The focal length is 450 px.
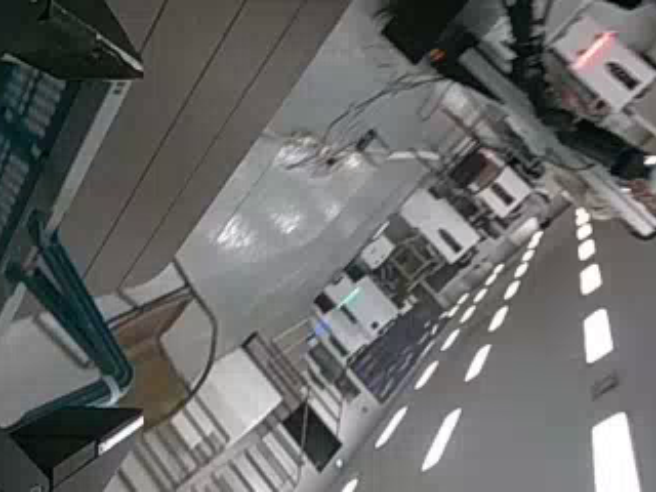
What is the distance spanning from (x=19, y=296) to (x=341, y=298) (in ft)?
20.673

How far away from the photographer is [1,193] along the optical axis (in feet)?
1.016

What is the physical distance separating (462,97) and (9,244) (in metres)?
4.163

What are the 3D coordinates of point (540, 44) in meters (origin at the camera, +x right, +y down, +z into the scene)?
(0.848, -0.810, 1.720)

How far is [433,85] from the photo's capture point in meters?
3.336

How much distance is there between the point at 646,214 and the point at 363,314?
4.888m

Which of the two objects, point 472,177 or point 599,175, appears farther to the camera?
point 472,177

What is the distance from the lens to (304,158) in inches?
112.60

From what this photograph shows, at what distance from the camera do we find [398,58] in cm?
267.4

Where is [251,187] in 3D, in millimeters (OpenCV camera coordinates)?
(-447, -345, 2667)

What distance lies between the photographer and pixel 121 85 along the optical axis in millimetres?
249

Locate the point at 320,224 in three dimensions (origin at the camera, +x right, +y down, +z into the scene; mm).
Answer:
(-59, -198, 4131)

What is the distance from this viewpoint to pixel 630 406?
294.8cm

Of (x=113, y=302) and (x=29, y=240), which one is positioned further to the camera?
(x=113, y=302)

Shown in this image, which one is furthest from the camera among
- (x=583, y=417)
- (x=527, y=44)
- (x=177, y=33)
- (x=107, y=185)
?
(x=583, y=417)

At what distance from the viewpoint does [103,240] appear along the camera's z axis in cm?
64.5

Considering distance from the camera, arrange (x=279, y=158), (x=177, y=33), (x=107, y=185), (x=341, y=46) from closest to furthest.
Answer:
1. (x=177, y=33)
2. (x=107, y=185)
3. (x=341, y=46)
4. (x=279, y=158)

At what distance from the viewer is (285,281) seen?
490.7cm

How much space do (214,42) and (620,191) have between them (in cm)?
190.5

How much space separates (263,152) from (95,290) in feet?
5.992

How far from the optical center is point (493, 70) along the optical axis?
1.983 m

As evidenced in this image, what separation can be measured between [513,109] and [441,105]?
1.928m

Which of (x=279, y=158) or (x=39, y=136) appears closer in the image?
(x=39, y=136)
